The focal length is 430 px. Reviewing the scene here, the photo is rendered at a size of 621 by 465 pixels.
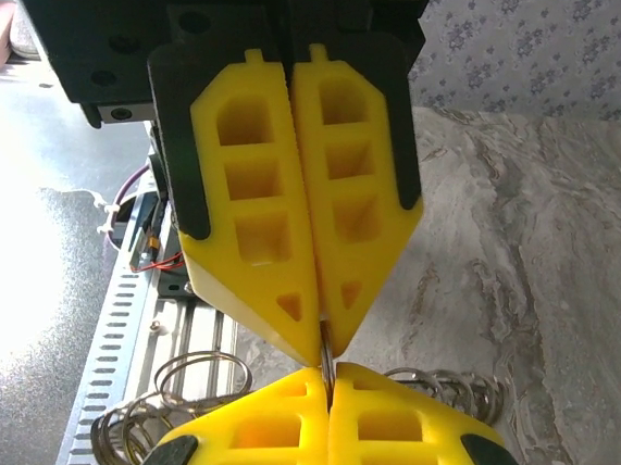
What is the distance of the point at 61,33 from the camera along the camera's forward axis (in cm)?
9.2

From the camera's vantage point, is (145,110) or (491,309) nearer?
(145,110)

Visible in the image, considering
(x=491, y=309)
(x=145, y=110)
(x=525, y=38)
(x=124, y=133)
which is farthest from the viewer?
(x=525, y=38)

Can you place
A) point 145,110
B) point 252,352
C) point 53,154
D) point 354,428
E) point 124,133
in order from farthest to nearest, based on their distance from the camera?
point 124,133 > point 53,154 > point 252,352 > point 145,110 > point 354,428

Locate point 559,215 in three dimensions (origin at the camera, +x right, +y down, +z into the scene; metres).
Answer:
(0.335, -0.023, 0.557)

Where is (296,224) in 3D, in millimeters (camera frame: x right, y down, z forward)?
(-3, -2, 85)

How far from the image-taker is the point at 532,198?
572mm

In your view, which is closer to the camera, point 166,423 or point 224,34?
point 224,34

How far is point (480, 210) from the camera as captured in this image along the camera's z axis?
0.55m

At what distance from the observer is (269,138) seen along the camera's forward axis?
86 millimetres

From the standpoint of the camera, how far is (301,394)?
8.0 cm

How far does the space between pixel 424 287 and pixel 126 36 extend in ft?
1.38

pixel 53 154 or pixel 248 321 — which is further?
pixel 53 154

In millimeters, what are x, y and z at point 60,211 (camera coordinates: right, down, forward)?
(-283, -24, 486)

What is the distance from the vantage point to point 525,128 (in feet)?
2.21

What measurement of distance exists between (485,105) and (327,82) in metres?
0.76

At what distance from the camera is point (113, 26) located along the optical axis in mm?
95

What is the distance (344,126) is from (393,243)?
0.088 ft

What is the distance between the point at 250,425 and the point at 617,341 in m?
0.52

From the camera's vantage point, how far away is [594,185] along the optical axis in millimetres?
601

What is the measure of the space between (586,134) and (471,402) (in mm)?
530

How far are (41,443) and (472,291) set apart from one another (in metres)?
0.43

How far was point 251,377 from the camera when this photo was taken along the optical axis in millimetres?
391
